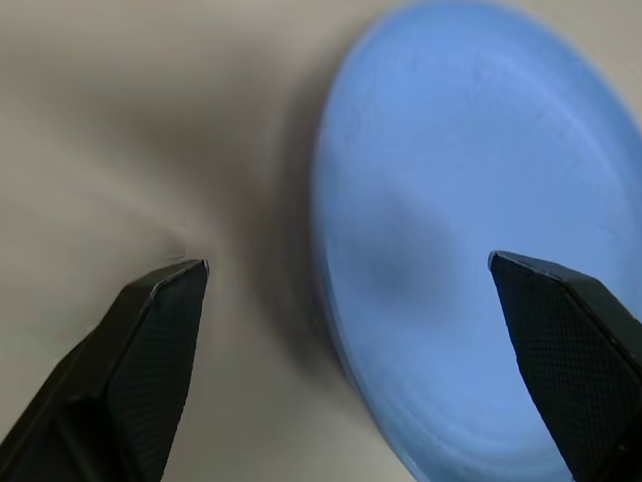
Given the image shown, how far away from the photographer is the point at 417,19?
6.30 inches

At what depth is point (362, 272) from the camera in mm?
128

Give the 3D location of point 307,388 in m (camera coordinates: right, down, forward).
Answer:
(-0.004, 0.042, 0.116)

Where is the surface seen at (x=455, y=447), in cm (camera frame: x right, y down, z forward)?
(4.3, 6.5, 12.9)

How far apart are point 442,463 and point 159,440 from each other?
9.2 cm

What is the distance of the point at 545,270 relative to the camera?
0.08m

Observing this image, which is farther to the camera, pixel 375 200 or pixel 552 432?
pixel 375 200

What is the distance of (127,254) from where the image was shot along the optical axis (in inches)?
4.10

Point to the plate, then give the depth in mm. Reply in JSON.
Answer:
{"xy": [472, 202], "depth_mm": 160}

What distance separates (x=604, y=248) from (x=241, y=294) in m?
0.18

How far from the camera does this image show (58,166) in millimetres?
102

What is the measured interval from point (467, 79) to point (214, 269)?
5.18 inches

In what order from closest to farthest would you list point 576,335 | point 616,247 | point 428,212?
1. point 576,335
2. point 428,212
3. point 616,247

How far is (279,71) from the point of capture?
139 mm

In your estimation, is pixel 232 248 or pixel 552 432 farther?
pixel 232 248

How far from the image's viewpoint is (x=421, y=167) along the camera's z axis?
150 mm

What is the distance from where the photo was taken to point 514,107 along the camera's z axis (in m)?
0.19

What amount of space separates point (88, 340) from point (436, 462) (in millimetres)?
108
